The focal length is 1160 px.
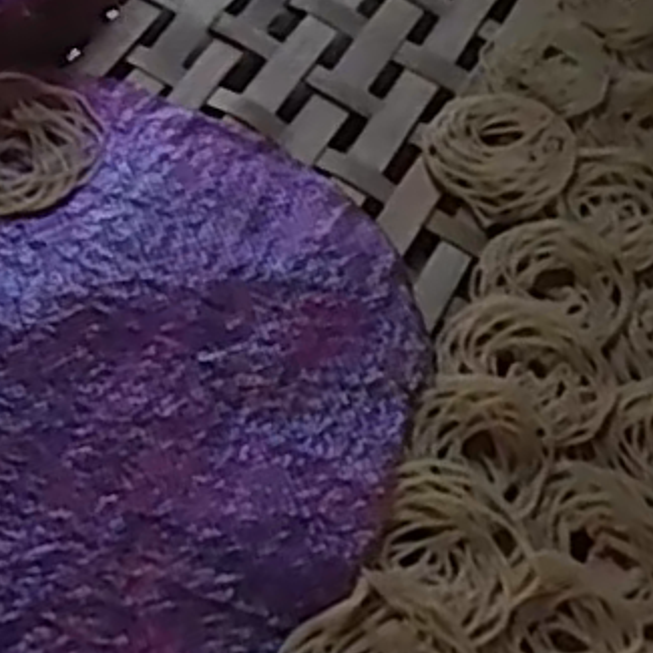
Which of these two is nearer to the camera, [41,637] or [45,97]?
[41,637]

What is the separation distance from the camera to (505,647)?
1.554ft

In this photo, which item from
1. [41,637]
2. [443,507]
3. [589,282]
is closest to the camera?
[41,637]

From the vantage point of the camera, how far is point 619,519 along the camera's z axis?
512 mm

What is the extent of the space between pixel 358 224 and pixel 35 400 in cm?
17.5

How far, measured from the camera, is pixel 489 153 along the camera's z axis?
58.9 centimetres

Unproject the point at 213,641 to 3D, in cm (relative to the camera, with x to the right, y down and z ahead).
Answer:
(-4.3, 11.6, 45.4)

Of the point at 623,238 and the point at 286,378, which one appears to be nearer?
the point at 286,378

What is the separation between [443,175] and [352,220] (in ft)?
0.185

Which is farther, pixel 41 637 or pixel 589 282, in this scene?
pixel 589 282

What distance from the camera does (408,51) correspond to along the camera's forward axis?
614 mm

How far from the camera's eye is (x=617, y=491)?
1.698 feet

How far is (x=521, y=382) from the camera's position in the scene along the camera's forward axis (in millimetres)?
530

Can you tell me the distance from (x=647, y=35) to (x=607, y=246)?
0.138 m

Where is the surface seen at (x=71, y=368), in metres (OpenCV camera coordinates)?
(-0.108, 0.018, 0.490)

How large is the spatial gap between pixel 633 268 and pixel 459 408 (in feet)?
0.395

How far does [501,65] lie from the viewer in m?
0.614

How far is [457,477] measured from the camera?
0.504 meters

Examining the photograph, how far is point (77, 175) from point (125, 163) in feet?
0.080

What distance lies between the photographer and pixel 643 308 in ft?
1.836

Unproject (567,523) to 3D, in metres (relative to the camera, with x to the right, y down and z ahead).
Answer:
(0.098, 0.079, 0.507)

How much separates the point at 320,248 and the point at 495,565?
15.8 centimetres

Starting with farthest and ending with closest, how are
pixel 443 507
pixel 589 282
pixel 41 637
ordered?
pixel 589 282 → pixel 443 507 → pixel 41 637
